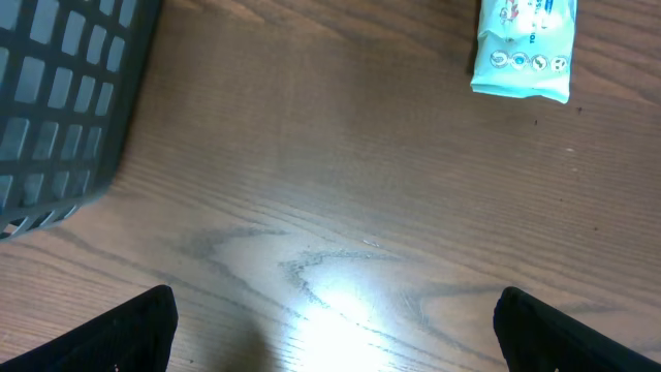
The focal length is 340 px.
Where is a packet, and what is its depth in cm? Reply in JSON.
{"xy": [527, 31], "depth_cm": 25.7}
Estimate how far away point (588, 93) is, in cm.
29.4
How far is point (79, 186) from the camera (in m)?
0.265
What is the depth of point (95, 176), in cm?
28.2
